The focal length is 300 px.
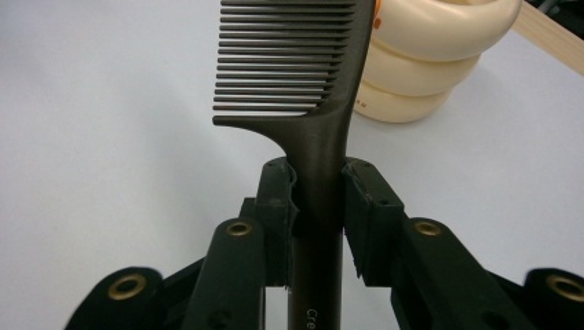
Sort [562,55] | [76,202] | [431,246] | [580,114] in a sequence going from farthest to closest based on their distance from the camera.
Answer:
[562,55]
[580,114]
[76,202]
[431,246]

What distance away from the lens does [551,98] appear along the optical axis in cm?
26.1

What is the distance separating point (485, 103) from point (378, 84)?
123 millimetres

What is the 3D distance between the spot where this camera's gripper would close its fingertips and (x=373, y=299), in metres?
0.110

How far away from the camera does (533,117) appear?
25.1cm

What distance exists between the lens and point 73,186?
0.195 meters

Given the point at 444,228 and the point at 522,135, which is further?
the point at 522,135

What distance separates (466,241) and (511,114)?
0.412 ft

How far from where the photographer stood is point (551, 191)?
0.223m

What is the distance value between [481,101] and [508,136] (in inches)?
1.47

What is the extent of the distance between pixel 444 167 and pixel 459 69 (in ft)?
0.243

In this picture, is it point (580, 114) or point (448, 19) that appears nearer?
point (448, 19)

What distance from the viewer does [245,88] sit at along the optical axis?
0.087 metres

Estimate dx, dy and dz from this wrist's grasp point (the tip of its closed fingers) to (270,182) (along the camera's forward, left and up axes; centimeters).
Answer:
(-2.9, 1.5, 0.4)

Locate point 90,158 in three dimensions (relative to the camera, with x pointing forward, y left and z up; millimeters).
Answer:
(204, 138, 5)

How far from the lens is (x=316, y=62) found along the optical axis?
0.085 metres

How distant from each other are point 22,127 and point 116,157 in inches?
2.83

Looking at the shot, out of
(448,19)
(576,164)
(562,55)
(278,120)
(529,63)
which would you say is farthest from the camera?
(562,55)

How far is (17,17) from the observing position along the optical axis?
0.251m

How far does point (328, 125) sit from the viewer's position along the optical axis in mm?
85

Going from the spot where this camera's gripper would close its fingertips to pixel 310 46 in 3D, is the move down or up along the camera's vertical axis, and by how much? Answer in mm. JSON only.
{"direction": "up", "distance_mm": 42}

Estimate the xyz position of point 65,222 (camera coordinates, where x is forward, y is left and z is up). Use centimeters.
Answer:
(18.5, 14.1, -3.5)

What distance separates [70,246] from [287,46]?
182 mm

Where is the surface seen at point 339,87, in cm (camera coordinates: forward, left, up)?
(8.5, -1.4, 2.2)

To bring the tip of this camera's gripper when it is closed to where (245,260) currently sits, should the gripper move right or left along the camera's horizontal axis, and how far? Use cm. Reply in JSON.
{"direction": "left", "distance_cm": 1.8}

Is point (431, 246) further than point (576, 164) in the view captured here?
No

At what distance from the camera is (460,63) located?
0.593 ft
